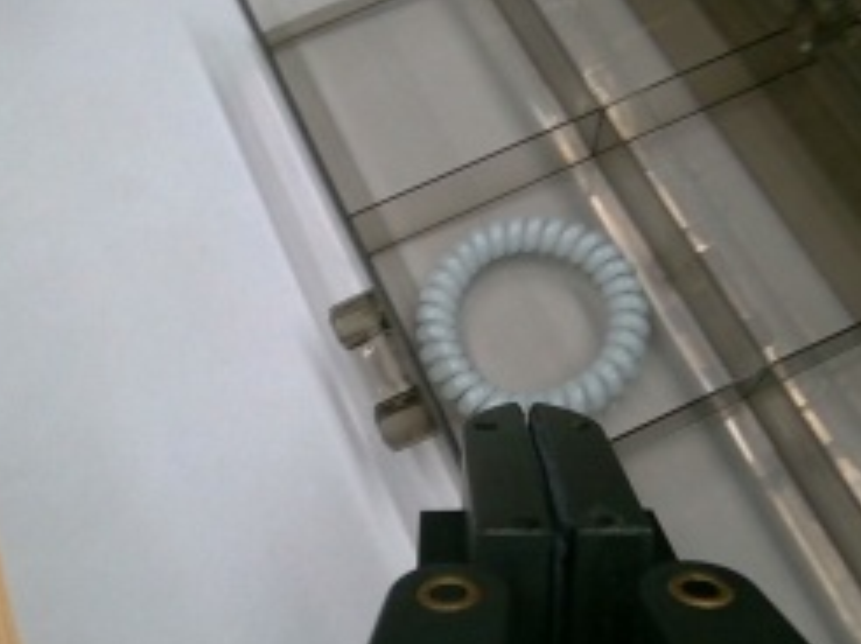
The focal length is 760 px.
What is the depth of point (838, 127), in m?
0.193
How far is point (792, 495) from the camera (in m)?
0.165
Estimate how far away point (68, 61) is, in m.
0.208
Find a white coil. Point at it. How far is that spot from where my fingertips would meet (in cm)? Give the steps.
Where the fingertips would meet: at (520, 471), depth ≈ 11.2 cm
White coil: at (540, 236), depth ≈ 18.6 cm
Ahead = object depth - fingertip depth = 18.6 - 11.2 = 7.4 cm
Right of the fingertips ≈ 1.1 cm
Down from the fingertips ≈ -5.2 cm
Total distance = √(ahead² + right² + down²) = √(7.4² + 1.1² + (-5.2)²) = 9.1 cm
